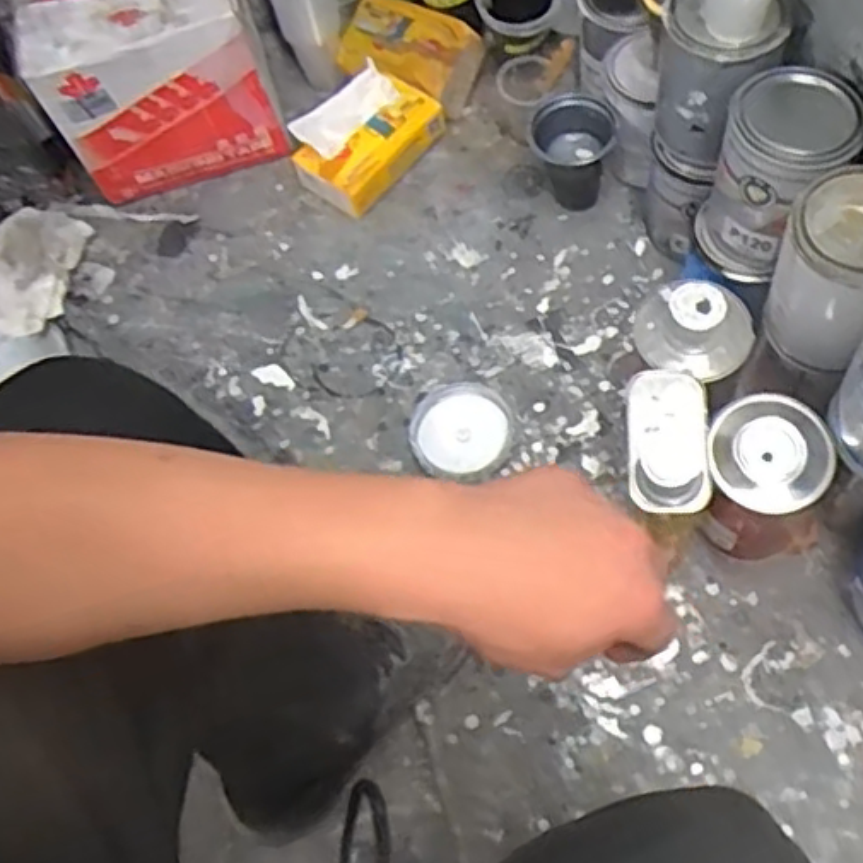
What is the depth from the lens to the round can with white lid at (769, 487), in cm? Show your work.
Edges: (766, 393), (766, 558)
Physical span across the view ≈ 14.0 cm
Span in the image = 558 - 393 = 165 px
Focal length ≈ 960 px
Depth = focal length * physical span / span in the image = 960 * 14.0 / 165 = 81.5 cm
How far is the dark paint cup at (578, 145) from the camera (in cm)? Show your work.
Edges: (573, 93), (573, 211)
Physical span across the view ≈ 12.7 cm
Span in the image = 211 - 93 = 118 px
Depth = focal length * physical span / span in the image = 960 * 12.7 / 118 = 103.3 cm
